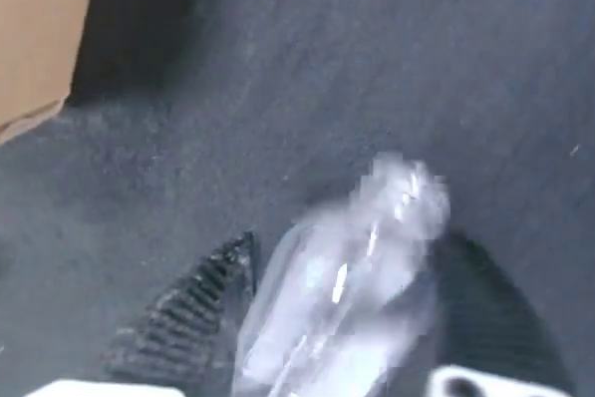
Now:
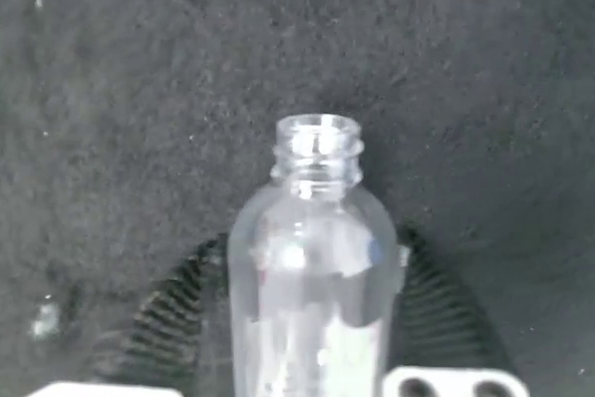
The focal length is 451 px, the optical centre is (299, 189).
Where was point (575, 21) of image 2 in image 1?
out of view
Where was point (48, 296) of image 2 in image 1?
out of view
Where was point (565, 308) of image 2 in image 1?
out of view
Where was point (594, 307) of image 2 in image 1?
out of view
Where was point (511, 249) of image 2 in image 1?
out of view
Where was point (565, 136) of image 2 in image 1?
out of view
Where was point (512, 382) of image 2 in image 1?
on the gripper
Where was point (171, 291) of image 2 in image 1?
on the gripper
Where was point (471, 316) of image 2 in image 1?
on the gripper
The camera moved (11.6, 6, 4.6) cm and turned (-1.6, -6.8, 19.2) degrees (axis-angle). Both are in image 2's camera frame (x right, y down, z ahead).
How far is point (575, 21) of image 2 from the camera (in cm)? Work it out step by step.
Match in image 1: out of view, so can't triangulate
Estimated depth: about 11.0 cm
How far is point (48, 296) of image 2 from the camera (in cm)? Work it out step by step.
Match in image 1: out of view, so can't triangulate
Estimated depth: about 13.7 cm
